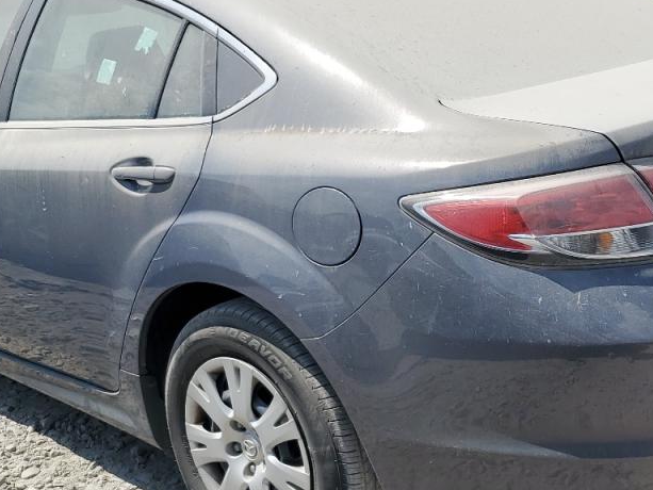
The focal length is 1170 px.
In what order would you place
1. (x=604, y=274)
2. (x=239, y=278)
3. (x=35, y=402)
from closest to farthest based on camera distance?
(x=604, y=274) → (x=239, y=278) → (x=35, y=402)

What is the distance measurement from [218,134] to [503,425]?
108cm

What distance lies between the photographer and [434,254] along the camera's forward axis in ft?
8.17

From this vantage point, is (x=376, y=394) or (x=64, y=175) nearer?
(x=376, y=394)

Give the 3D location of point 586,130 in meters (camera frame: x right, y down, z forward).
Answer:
(0.55, -0.24, 2.47)

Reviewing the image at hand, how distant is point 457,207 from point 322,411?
64 centimetres

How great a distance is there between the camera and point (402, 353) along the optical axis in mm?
2567

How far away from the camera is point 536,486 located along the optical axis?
8.26 ft

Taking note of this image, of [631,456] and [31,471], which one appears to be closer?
[631,456]

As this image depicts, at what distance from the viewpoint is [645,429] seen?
94.9 inches

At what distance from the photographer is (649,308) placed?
2.37 meters

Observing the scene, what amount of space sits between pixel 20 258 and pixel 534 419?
6.15ft

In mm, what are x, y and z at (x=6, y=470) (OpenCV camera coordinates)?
(-1091, 770, 3988)

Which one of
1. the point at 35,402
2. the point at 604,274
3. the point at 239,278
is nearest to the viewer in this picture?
the point at 604,274

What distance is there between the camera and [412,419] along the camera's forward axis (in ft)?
8.56

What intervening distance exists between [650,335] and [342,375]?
72 cm

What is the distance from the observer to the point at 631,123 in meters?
2.49

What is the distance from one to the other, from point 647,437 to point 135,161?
1.57m

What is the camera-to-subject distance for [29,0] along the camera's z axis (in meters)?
3.86

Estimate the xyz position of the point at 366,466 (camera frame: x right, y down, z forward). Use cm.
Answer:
(10, 53, 279)

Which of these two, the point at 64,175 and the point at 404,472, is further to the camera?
the point at 64,175

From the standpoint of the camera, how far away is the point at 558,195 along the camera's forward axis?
7.88 feet

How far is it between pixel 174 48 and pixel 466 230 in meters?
1.19
